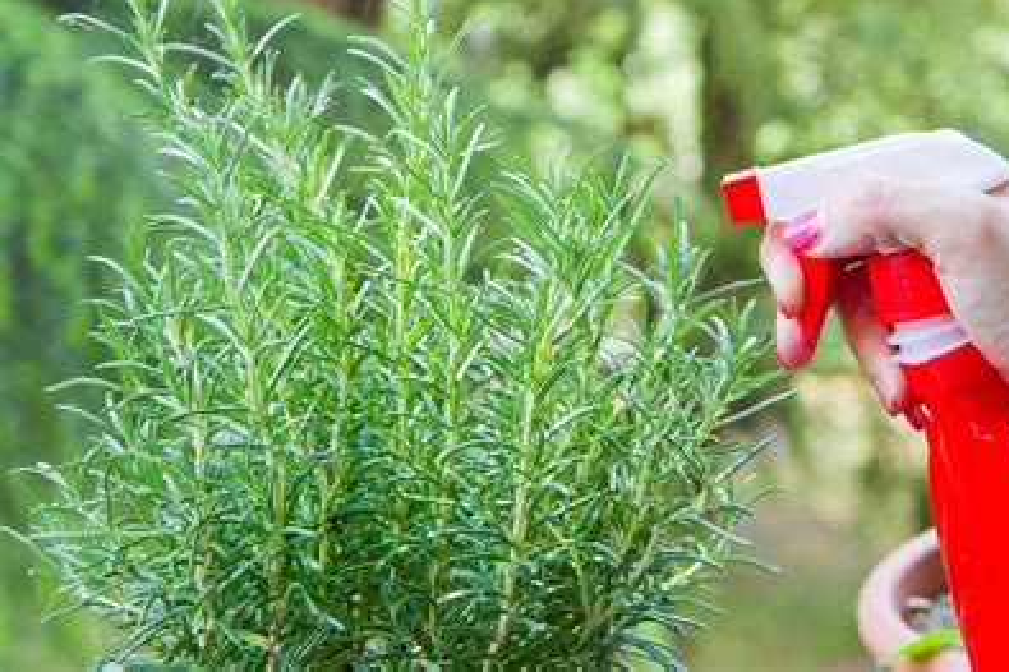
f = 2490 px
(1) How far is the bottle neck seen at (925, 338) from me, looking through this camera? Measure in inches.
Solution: 37.0 in
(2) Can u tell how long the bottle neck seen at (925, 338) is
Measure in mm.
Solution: 27 mm
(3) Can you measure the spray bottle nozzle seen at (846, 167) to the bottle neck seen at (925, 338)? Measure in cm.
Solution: 7.2 cm
